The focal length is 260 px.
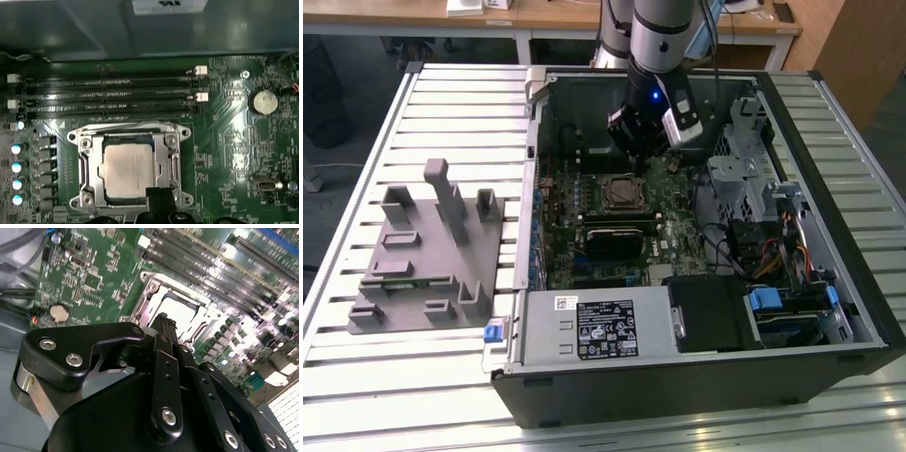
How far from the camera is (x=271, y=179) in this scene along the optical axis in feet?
0.68

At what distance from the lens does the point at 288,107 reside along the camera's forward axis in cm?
21.7

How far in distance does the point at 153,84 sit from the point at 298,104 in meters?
0.13

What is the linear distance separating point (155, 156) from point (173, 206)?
0.07m

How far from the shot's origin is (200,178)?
218 millimetres

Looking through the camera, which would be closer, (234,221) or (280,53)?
(234,221)

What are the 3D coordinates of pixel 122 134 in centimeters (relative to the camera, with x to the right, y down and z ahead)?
(-2.2, 1.8, 21.0)

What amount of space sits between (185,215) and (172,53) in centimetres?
11.9

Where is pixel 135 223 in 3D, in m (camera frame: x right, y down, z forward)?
(-0.006, 0.045, 0.106)

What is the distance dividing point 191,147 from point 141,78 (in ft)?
0.23

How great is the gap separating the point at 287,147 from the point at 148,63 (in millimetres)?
135

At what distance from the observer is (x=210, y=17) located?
4.56 inches

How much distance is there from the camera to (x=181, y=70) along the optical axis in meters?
0.21

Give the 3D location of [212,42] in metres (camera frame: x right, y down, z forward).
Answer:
(0.042, -0.046, 0.170)

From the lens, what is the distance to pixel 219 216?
219 mm

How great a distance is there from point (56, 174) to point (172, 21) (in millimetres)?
162

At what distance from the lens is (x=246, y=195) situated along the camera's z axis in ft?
0.72

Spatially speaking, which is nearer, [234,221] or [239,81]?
[234,221]

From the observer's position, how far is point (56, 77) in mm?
213

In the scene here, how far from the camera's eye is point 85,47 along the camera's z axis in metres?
0.17

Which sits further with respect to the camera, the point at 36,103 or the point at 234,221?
the point at 36,103
